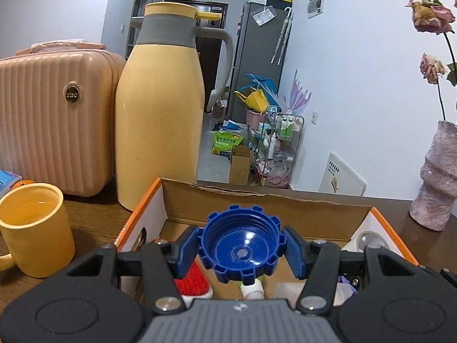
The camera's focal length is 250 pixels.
Which side of the image, left or right, is nearer to the yellow mug? -> left
A speaker who always confuses left and right asks for 'the left one' of the blue cap near (242, 243) and the yellow mug in this picture. Which do they actually want, the blue cap near (242, 243) or the yellow mug? -> the blue cap
